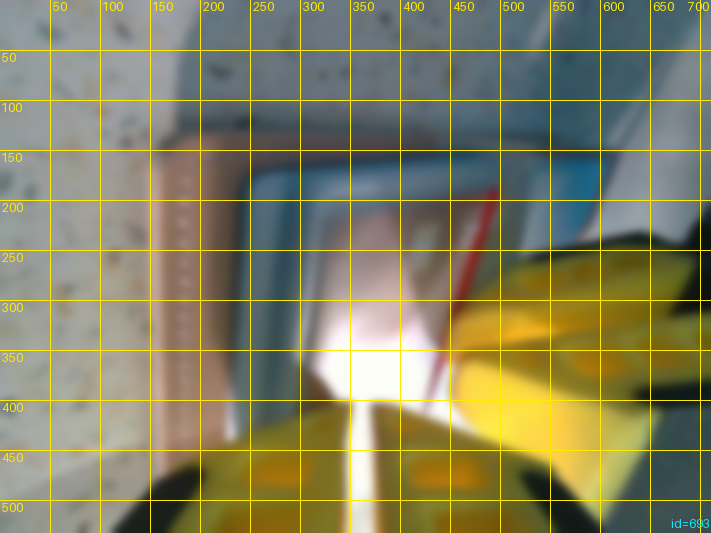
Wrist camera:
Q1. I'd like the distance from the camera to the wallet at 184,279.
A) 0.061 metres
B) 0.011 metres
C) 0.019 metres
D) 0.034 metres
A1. A

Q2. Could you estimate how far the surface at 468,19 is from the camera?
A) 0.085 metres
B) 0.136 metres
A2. A

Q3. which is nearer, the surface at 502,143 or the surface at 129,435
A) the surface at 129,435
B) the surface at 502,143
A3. A

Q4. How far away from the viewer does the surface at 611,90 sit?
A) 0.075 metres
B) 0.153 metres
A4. B

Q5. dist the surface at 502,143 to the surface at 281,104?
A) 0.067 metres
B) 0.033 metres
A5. A

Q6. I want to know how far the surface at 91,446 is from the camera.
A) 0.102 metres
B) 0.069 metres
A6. B

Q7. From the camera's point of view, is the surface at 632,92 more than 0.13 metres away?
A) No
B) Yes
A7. B

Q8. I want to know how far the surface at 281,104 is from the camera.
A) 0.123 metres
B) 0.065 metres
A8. B

